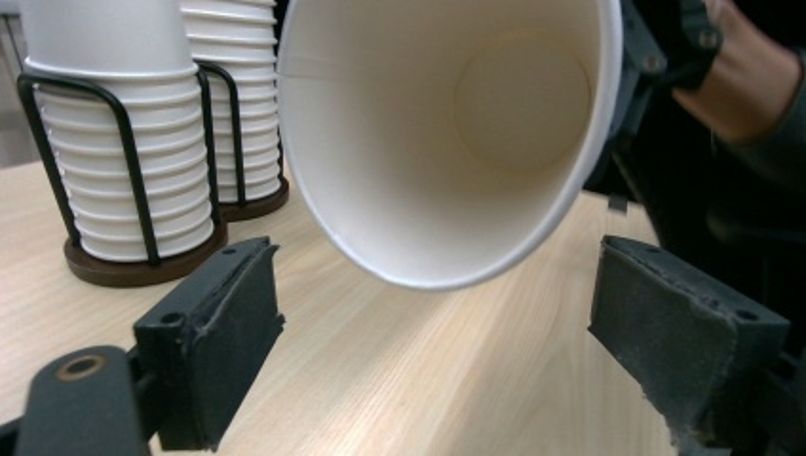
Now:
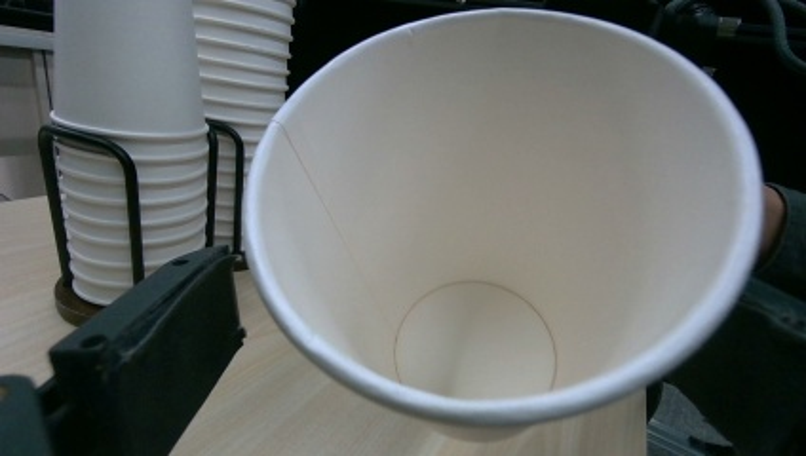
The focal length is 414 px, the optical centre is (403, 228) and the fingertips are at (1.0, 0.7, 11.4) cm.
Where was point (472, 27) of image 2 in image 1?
out of view
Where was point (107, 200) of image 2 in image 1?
[102, 150]
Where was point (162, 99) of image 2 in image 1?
[144, 35]
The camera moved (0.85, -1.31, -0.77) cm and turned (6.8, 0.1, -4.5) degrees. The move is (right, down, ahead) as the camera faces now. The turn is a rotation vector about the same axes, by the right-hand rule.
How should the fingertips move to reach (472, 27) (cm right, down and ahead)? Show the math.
In image 1: out of view, so can't triangulate
Depth ≈ 8.5 cm
Right of the camera = (x − centre x) × depth ÷ focal length = (472 − 403) × 8.5 ÷ 414 = 1.4 cm
Down from the camera = (y − centre y) × depth ÷ focal length = (27 − 228) × 8.5 ÷ 414 = -4.1 cm
From the fingertips = (right, down, depth) − fingertips = (1.4, -4.1, 8.5) − (1.0, 0.7, 11.4) = (0.4, -4.8, -2.9) cm
Between the fingers? no
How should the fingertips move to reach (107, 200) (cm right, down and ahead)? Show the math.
In image 1: (102, 150)
Lens distortion: small
Corrected for the turn = (102, 150) rotated by (-6.8, -0.1, 4.5) degrees = (111, 177)
Parallax in y = 177 − 200 = -23 px
Pixels from centre = 177 − 228 = -51 px
Depth = (focal length × move down − pixels from centre × move ahead) ÷ parallax = (414 × (-1.31) − (-51) × (-0.77)) ÷ (-23) = (-542.34 − 39.27) ÷ (-23) = -581.61 ÷ (-23) = 25.3 cm
Right of the camera ≈ -18.3 cm
Down from the camera ≈ -1.7 cm
From the fingertips = (right, down, depth) − fingertips = (-18.3, -1.7, 25.3) − (1.0, 0.7, 11.4) = (-19.3, -2.4, 13.9) cm
Between the fingers? no
